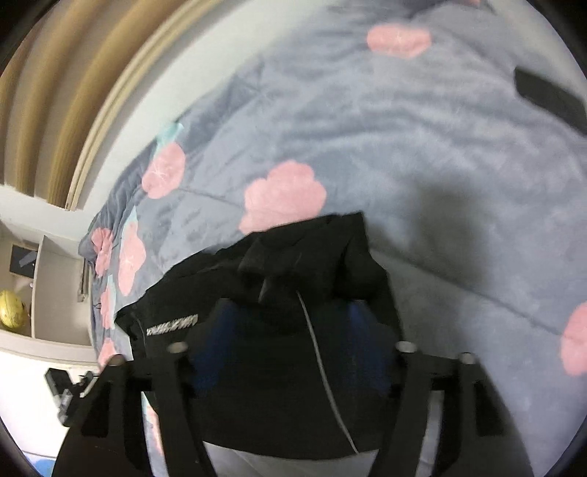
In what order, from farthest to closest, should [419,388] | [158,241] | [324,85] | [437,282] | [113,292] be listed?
[113,292]
[158,241]
[324,85]
[437,282]
[419,388]

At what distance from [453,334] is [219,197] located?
0.422m

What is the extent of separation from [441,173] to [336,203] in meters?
0.143

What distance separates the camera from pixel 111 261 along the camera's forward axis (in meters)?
0.696

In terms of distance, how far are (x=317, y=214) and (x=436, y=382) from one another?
0.833 ft

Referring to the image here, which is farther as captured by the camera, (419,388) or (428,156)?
(428,156)

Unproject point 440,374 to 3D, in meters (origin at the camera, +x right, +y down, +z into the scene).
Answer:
(0.057, 0.049, 0.062)

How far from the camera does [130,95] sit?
0.418 metres

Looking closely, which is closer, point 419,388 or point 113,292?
point 419,388

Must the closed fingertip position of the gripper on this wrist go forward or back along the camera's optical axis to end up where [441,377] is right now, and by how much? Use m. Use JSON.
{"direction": "back", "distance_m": 0.068}

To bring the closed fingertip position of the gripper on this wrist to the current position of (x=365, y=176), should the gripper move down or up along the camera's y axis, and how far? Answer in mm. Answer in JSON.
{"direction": "up", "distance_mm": 127}

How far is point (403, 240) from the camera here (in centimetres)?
23.7

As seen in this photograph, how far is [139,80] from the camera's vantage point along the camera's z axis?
1.269 feet

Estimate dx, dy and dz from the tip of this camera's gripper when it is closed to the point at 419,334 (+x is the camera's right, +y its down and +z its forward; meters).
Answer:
(0.140, 0.060, 0.077)

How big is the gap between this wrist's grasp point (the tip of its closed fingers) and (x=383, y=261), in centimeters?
15.8

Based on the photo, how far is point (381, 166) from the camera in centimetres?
26.0

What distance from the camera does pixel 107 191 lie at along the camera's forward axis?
2.208 ft

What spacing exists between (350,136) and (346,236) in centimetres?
15.0

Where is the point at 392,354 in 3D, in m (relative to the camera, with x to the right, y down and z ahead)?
(0.039, 0.041, 0.073)

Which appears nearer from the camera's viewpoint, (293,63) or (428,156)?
(428,156)

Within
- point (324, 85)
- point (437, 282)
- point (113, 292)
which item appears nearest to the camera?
point (437, 282)

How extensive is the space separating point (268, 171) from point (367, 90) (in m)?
0.207

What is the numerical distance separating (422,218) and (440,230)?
26 millimetres

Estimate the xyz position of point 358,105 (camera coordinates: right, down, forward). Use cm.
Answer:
(9.7, -20.5, 27.1)

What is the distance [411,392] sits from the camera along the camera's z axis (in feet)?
0.173

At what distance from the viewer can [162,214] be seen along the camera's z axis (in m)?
0.500

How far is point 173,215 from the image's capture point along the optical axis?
0.471 meters
